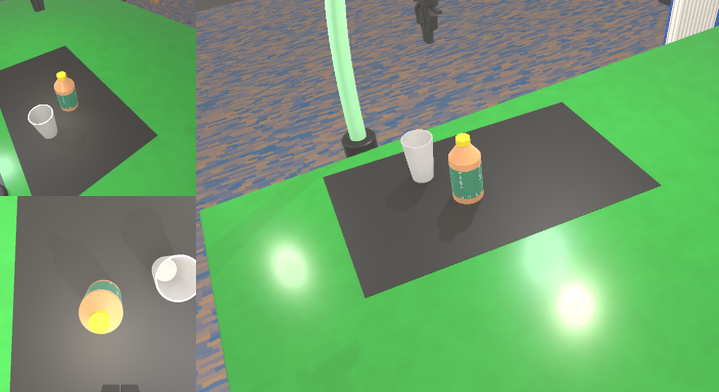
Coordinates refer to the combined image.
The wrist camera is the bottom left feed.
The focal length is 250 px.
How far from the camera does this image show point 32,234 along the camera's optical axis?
0.468 metres

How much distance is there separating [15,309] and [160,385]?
0.343m

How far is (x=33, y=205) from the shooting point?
0.456m

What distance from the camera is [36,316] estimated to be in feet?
1.653

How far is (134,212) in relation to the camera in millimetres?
447

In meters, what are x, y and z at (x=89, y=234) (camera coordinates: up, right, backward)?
(0.111, -0.016, -0.461)

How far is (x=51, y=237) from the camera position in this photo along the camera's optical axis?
1.532 ft

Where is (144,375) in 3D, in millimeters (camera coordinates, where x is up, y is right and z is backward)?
(-172, 100, -519)

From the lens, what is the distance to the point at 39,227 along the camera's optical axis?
464mm

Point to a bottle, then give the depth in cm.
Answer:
(101,307), 35.4 cm

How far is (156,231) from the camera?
17.79 inches

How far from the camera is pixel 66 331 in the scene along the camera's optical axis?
1.665 feet

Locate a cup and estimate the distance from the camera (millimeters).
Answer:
(177, 277), 451 millimeters
